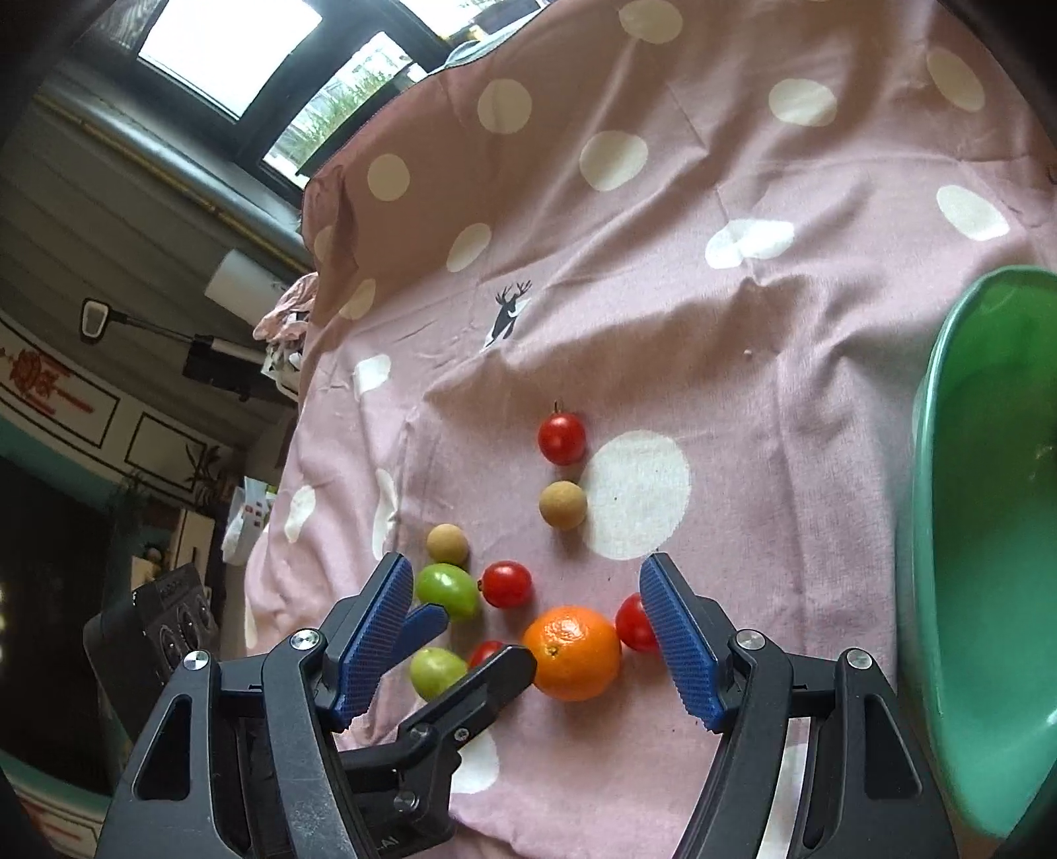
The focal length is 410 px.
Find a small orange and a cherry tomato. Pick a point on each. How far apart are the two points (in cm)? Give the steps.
Small orange: pixel (574, 645), depth ≈ 15.6 cm
Cherry tomato: pixel (504, 585), depth ≈ 20.9 cm
Offset across the image ≈ 3.3 cm
Depth offset = 20.9 − 15.6 = 5.3 cm
Total distance = √(offset across the image² + depth offset²) = √(3.3² + 5.3²) = 6.2 cm
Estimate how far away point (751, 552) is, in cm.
15.5
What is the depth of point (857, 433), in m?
0.123
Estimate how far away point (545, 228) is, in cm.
33.3
